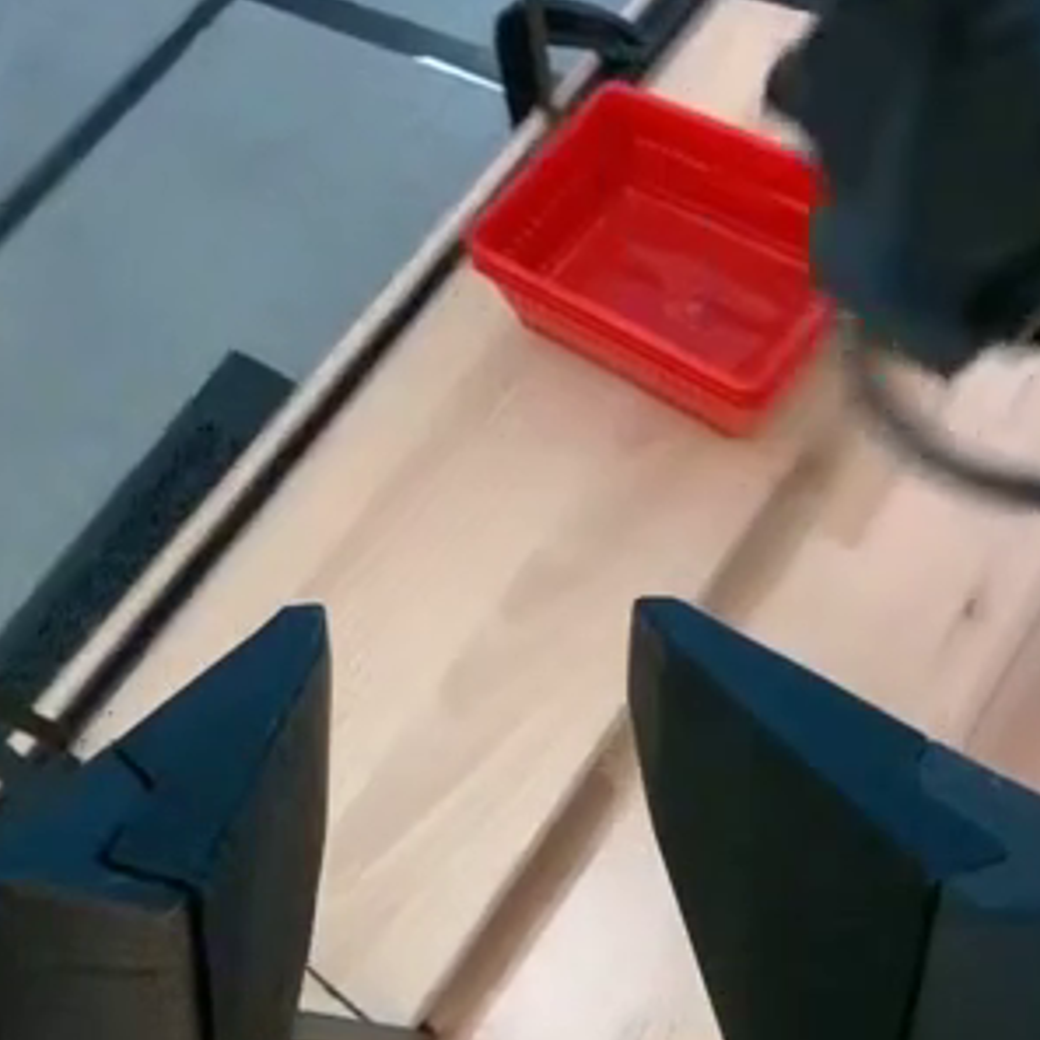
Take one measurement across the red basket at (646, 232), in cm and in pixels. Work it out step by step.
Actual size: about 12.3 cm
Edges: (604, 362), (730, 128)
Size in pixels = sqrt((730 - 604)^2 + (362 - 128)^2) = 266 px
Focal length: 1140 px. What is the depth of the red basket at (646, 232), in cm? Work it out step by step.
Distance = focal length * actual size / size in pixels = 1140 * 12.3 / 266 = 52.7 cm
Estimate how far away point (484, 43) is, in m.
1.963
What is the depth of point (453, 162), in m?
1.846
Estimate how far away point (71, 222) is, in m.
2.025
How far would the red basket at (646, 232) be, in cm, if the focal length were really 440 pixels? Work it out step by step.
Distance = focal length * actual size / size in pixels = 440 * 12.3 / 266 = 20.3 cm
